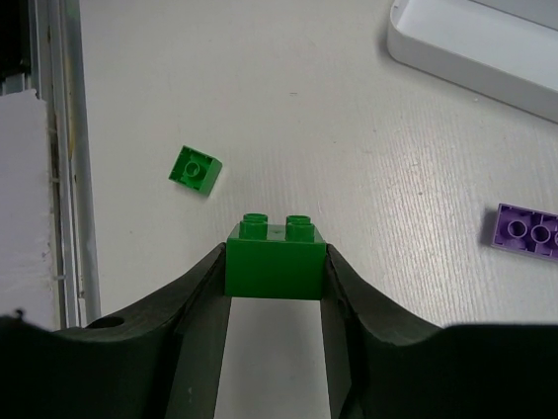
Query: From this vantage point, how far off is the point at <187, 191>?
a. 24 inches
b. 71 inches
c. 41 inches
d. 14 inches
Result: d
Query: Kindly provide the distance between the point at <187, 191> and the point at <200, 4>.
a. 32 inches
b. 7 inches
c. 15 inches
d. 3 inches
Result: b
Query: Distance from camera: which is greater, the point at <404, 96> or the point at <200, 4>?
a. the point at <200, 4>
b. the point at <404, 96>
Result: a
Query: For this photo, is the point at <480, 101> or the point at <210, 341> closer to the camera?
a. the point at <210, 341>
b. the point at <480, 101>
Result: a
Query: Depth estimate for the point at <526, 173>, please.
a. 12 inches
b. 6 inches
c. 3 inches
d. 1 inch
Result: a
